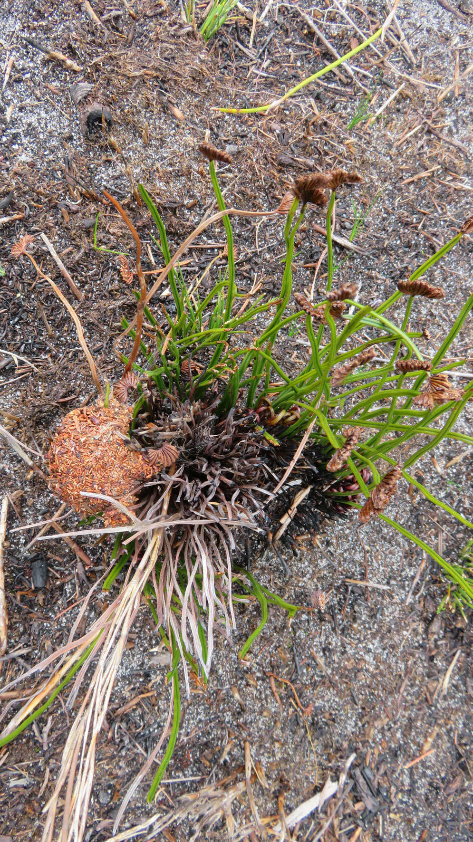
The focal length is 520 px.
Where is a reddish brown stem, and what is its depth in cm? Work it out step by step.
Location: (139, 278)
Edge pixels: (106, 190), (130, 370)
Apparent span = sqrt((130 - 106)^2 + (370 - 190)^2) = 182 px
Physical span: about 4.9 cm
Depth = focal length * physical span / apparent span = 520 * 4.9 / 182 = 14.0 cm
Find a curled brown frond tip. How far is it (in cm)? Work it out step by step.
Location: (322, 184)
Edge pixels: (294, 194), (359, 175)
Apparent span = sqrt((359 - 294)^2 + (194 - 175)^2) = 68 px
Physical span: about 1.6 cm
Depth = focal length * physical span / apparent span = 520 * 1.6 / 68 = 12.2 cm
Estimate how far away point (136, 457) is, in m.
0.170
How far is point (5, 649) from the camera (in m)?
0.196
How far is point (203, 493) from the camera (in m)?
0.182
